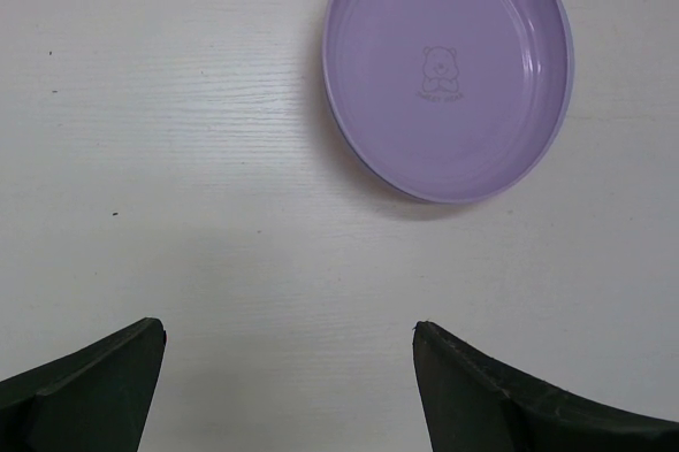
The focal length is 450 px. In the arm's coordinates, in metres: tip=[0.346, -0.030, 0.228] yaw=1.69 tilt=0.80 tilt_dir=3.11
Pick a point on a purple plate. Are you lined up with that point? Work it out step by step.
Purple plate: at (450, 91)
Going straight down, the gripper lands at: (256, 275)
Gap right in the picture ≈ 0.156 m
Gap up in the picture ≈ 0.147 m
Picture right, in the arm's axes = (cos(yaw), sin(yaw)) = (cos(1.69), sin(1.69)) = (-0.119, 0.993)
Picture up, in the arm's axes = (-sin(yaw), cos(yaw)) = (-0.993, -0.119)
Move = gap right * picture right + gap up * picture up = 0.156 * (-0.119, 0.993) + 0.147 * (-0.993, -0.119) = (-0.165, 0.137) m
Goal = tip + move = (0.346, -0.030) + (-0.165, 0.137) = (0.181, 0.107) m
Length of the move = sqrt((-0.165)^2 + 0.137^2) = 0.214 m
Lined up (within 0.02 m)? 0.214 >= 0.02, so no
